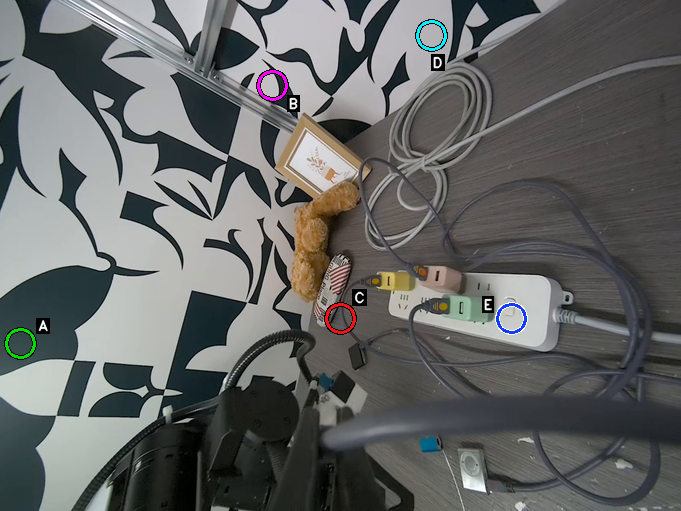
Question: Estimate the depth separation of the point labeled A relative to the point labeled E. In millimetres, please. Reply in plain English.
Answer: The point labeled A sits deeper in the scene than the point labeled E, by 156 millimetres.

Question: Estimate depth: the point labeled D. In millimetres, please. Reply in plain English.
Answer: The photo places the point labeled D at a depth of 509 millimetres.

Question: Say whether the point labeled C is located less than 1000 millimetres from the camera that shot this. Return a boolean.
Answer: true

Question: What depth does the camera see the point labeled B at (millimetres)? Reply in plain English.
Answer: Seen from the camera, the point labeled B lies at a depth of 686 millimetres.

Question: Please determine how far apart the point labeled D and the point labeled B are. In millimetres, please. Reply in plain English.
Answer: The vector from the point labeled D to the point labeled B has a length of 369 millimetres.

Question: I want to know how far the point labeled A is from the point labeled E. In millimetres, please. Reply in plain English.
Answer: The 3D distance between the point labeled A and the point labeled E comes to 782 millimetres.

